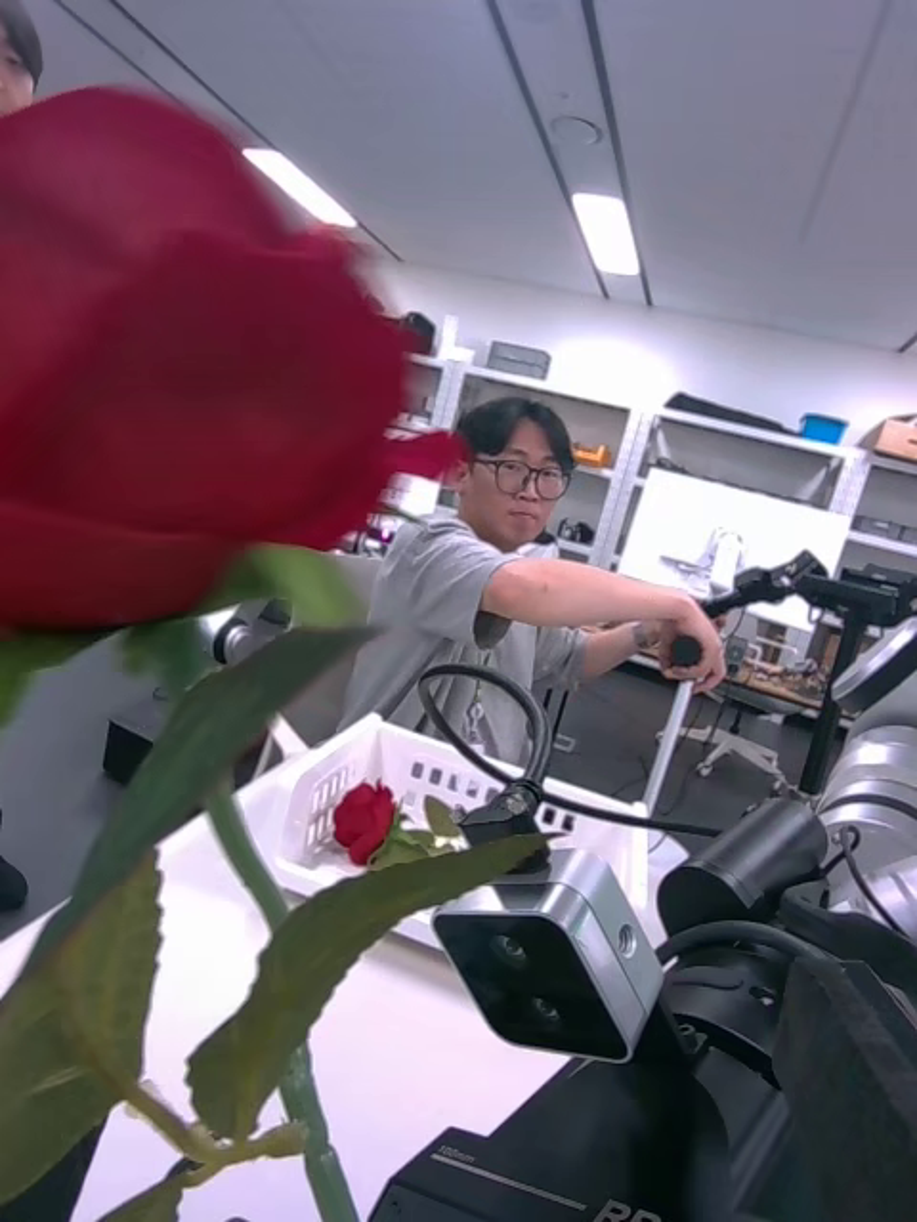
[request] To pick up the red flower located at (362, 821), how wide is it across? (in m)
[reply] about 0.063 m
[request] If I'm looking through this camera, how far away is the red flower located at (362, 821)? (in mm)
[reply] about 810 mm
